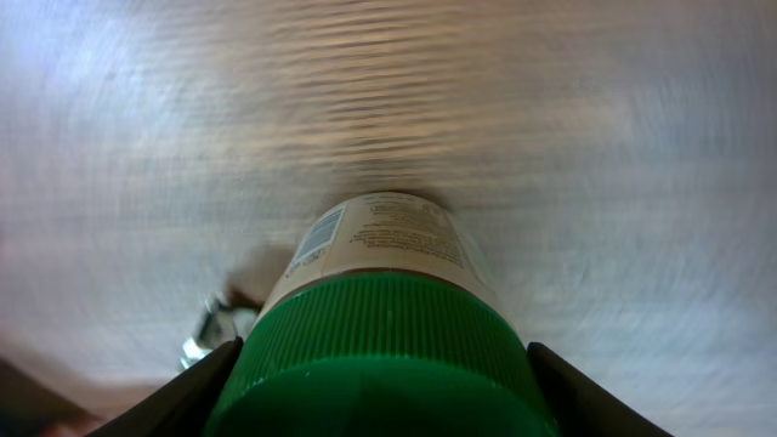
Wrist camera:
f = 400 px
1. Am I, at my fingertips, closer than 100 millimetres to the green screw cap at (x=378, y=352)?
Yes.
